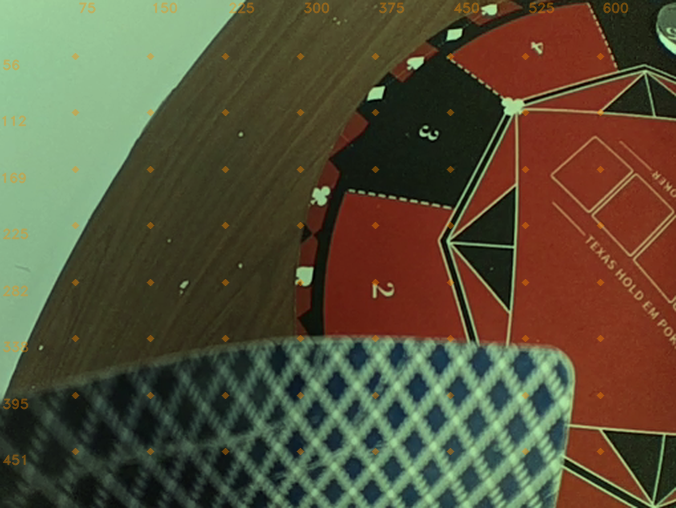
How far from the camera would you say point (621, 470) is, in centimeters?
about 19.1 cm

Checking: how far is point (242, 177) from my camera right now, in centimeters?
about 35.7 cm

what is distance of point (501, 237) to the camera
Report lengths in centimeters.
about 26.2 cm

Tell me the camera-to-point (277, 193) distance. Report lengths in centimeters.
about 33.8 cm

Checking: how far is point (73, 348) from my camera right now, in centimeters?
about 37.6 cm

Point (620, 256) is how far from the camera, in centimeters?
about 23.0 cm

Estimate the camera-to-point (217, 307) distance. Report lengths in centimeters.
about 32.5 cm

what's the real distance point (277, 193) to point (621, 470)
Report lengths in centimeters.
about 29.8 cm

